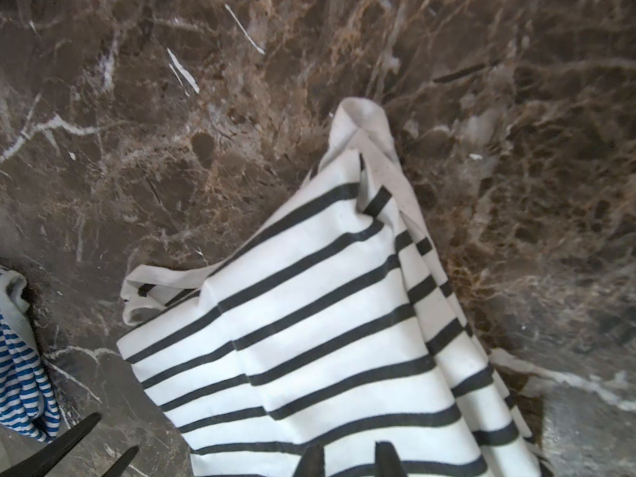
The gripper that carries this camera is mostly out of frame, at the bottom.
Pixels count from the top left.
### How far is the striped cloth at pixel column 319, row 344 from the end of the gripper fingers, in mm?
49 millimeters away.

